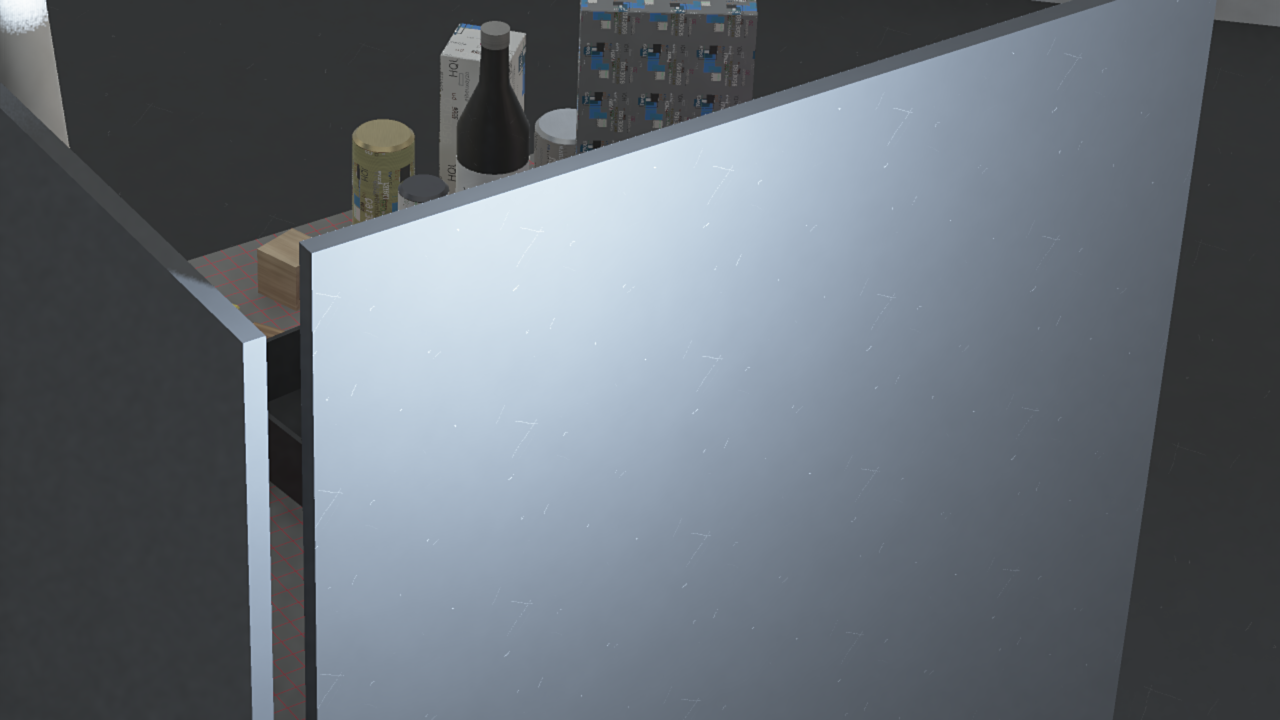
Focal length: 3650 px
Query: Which one is more in the foreground, the can located at (380, 167) or the point at (1061, 50)? Reply in plain English.
Result: Between the can located at (380, 167) and the point at (1061, 50), the one more in the foreground is the point at (1061, 50).
Query: Does the camera see the point at (267, 222) at a greater distance than the point at (1078, 14)?
Result: Yes.
Query: What's the depth to the point at (54, 650) in m? Reply in plain English.
Result: Measured from the camera, the point at (54, 650) is 3.4m away.
Query: Note to self: check how much farther the point at (253, 224) is from the camera than the point at (275, 353). (Unit: m) Reply in plain English.
Result: The camera's distance to the point at (253, 224) is greater than its distance to the point at (275, 353) by 1.9m.
Query: I'd like the distance from the camera to the point at (32, 31). (Unit: m) Reply in plain English.
Result: The camera's distance to the point at (32, 31) comes out to 3.3m.
